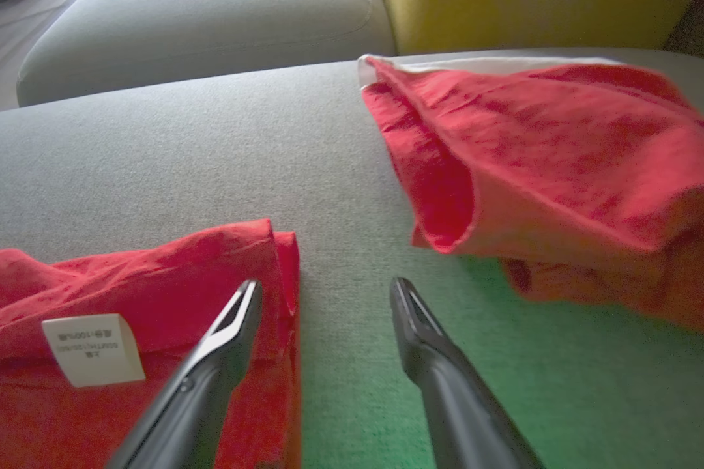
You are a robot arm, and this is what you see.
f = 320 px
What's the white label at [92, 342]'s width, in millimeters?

28 millimeters

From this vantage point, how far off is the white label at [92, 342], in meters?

0.109 meters

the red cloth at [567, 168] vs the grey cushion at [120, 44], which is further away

the grey cushion

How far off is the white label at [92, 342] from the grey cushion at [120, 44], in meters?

0.485 meters

